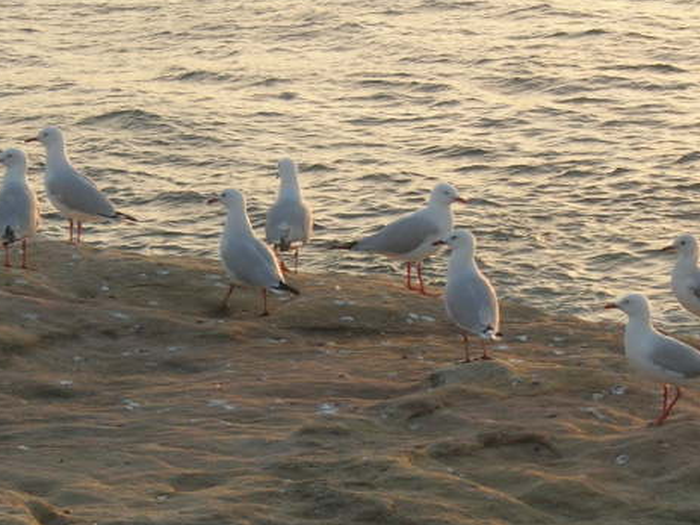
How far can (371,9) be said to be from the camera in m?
25.4

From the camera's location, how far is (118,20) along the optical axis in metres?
25.6

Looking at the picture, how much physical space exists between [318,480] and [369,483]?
24cm

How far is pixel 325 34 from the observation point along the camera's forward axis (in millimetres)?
24576

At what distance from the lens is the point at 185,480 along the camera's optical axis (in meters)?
8.92

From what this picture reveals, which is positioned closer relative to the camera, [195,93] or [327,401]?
[327,401]

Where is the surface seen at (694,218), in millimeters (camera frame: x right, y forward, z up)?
(3258, 18222, 418)

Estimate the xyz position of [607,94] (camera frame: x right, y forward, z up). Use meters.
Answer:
(2.94, 22.19, 1.93)

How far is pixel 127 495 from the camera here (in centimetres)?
863

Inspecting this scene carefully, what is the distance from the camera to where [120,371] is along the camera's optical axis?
1131cm

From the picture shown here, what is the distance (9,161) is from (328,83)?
8.56 metres

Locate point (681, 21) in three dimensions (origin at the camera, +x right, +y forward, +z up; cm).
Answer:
(422, 2466, 307)

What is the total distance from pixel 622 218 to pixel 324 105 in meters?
4.89

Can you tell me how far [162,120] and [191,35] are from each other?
3356 mm

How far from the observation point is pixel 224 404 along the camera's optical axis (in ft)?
34.1

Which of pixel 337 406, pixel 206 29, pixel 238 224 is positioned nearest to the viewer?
pixel 337 406

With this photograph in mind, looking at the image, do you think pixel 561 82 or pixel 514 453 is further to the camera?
pixel 561 82

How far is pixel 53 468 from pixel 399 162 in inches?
442

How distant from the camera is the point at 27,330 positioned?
11636 mm

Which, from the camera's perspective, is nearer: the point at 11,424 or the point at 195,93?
the point at 11,424

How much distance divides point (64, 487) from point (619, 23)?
17179 millimetres

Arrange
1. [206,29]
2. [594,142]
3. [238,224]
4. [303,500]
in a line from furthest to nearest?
[206,29] → [594,142] → [238,224] → [303,500]

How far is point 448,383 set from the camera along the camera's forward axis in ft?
34.8
